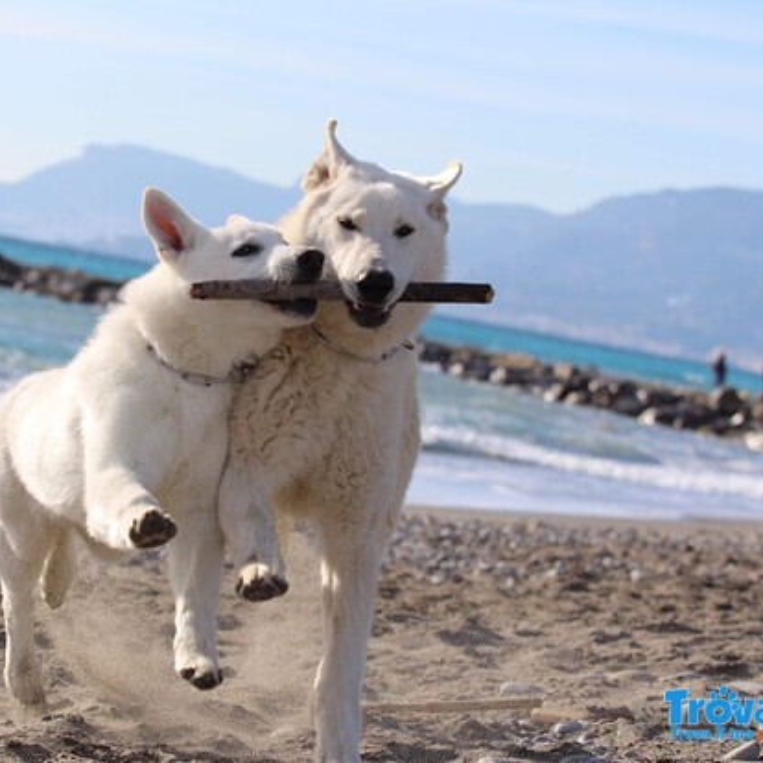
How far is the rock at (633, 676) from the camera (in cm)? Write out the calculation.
Edges: (606, 676), (653, 675)
Actual size: about 23.5 cm
Size in the image = sqrt((653 - 606)^2 + (676 - 675)^2) = 47 px
Focal length: about 1670 px
Depth = focal length * actual size / size in the image = 1670 * 23.5 / 47 = 835.0 cm
